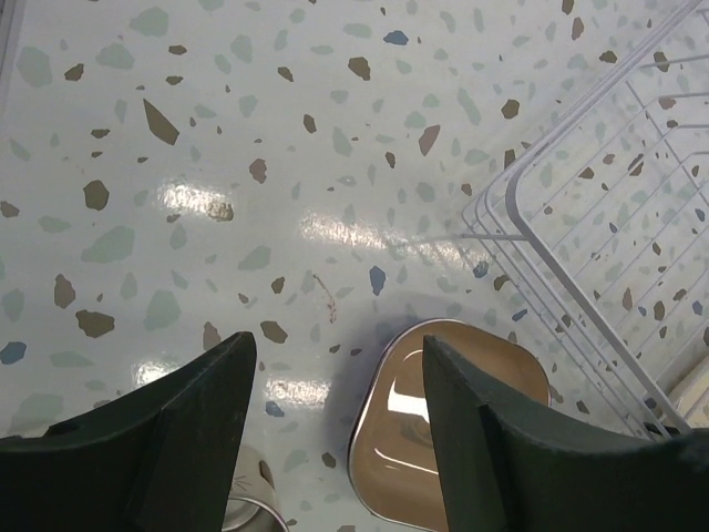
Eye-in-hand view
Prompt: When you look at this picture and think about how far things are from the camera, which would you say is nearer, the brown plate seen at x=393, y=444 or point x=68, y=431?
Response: point x=68, y=431

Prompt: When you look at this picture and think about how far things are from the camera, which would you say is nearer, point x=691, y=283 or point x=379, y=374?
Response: point x=379, y=374

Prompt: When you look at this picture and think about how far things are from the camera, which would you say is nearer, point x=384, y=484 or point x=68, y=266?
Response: point x=68, y=266

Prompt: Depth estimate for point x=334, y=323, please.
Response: Estimated at 32 centimetres.

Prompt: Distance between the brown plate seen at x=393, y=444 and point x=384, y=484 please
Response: Somewhere around 3 centimetres.

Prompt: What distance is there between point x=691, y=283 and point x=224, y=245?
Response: Approximately 44 centimetres.

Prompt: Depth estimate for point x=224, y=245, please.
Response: Roughly 30 centimetres.

